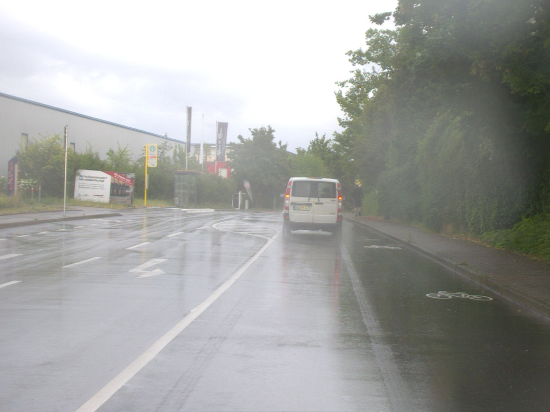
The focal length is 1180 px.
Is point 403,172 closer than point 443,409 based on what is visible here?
No

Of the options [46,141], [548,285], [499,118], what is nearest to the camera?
[548,285]

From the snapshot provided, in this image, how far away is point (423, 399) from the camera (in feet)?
29.3

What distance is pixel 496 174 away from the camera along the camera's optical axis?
31944 millimetres

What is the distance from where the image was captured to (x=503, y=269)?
22.6 meters

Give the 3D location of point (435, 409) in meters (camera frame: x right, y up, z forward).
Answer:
(1.15, -1.46, 8.49)

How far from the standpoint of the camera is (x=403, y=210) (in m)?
51.9

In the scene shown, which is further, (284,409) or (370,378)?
(370,378)

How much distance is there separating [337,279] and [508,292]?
17.1 metres

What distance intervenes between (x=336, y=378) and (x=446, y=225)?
2946 cm

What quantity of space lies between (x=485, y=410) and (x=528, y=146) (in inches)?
753

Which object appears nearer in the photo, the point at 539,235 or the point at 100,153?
the point at 539,235

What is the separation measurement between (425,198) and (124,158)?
112 feet

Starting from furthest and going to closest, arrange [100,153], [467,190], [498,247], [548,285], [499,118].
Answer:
1. [100,153]
2. [467,190]
3. [498,247]
4. [499,118]
5. [548,285]

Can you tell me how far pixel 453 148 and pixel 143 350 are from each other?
26.6 meters

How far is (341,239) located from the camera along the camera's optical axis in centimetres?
3462

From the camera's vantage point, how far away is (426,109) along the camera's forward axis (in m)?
50.3

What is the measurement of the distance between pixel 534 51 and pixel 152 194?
1846 inches

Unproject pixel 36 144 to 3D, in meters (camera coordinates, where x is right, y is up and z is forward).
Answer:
(-12.88, 3.29, 63.56)

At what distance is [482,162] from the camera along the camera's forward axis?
3078cm

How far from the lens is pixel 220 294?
1653cm

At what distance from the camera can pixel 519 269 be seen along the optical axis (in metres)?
22.6

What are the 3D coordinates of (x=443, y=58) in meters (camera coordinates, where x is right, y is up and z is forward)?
(3.90, 3.38, 27.15)
